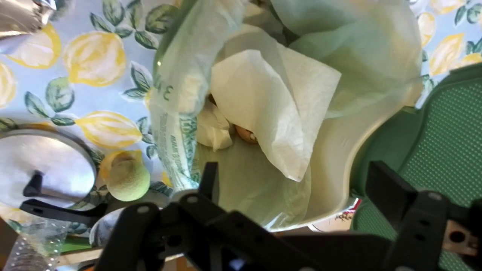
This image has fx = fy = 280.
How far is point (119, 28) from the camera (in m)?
0.369
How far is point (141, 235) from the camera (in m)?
0.093
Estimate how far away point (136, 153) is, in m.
0.480
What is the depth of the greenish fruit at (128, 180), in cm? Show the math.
Real span: about 6.5 cm
Opposite edges: (107, 180), (149, 180)
Span in the image = 149 - 107 = 42 px
Distance = focal length * real span / span in the image = 280 * 6.5 / 42 = 43.3 cm
